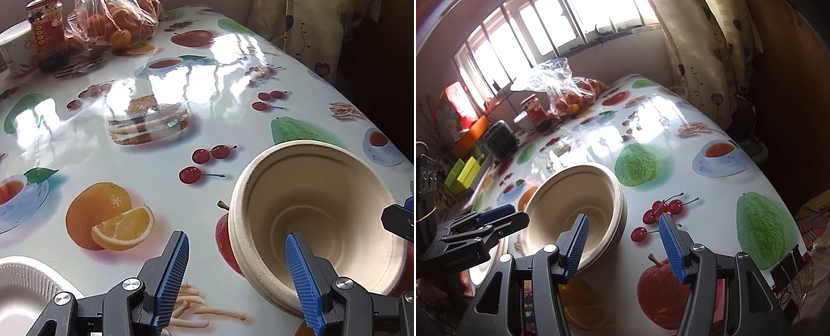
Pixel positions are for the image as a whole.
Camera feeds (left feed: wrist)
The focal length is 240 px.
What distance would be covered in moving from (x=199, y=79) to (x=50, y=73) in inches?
10.71

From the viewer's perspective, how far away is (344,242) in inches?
6.44

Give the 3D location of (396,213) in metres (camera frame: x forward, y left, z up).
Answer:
(0.122, -0.124, -0.030)

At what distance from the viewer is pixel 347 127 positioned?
0.28 m

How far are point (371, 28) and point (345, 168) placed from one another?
93.7cm

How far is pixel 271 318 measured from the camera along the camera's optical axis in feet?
0.49

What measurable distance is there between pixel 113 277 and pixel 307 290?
0.14 metres

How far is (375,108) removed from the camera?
797 mm

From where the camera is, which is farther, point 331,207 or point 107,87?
point 107,87

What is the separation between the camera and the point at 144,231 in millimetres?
188

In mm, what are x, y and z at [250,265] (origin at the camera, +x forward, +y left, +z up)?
(124, -23, -53)

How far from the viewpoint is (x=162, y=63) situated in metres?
0.36

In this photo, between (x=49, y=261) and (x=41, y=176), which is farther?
(x=41, y=176)

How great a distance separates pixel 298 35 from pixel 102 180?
54.3cm

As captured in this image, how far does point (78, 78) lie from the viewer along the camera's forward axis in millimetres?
325

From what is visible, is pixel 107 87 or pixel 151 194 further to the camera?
pixel 107 87

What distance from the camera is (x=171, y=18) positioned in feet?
1.65
